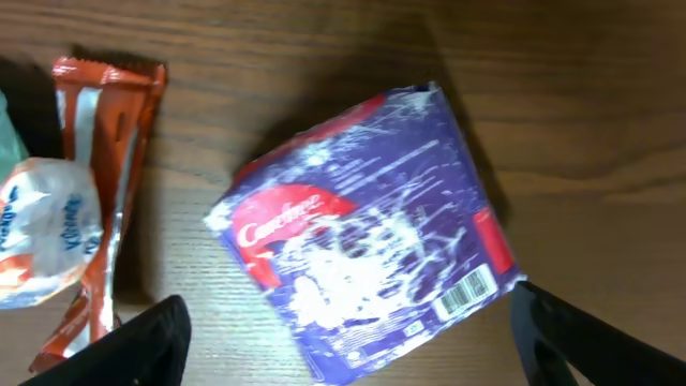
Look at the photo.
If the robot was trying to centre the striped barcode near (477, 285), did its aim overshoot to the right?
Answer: no
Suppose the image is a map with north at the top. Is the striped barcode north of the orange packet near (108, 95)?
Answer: no
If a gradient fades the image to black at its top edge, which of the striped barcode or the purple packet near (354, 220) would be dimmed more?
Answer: the purple packet
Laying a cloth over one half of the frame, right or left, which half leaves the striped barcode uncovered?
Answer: left
